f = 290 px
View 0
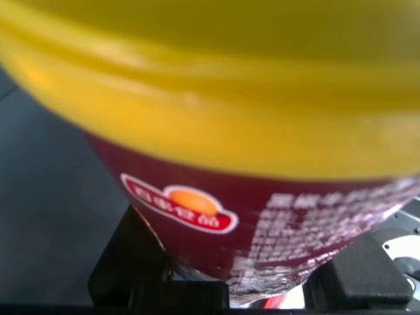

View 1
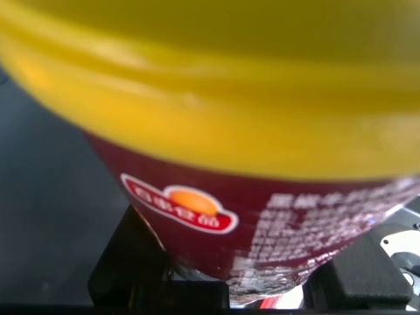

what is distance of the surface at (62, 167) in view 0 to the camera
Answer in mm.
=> Roughly 251 millimetres
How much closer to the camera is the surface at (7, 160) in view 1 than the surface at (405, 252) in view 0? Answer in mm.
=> 148 millimetres
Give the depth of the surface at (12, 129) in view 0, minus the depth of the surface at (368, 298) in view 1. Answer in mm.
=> 188 millimetres
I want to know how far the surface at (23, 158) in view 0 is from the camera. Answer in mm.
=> Roughly 246 millimetres
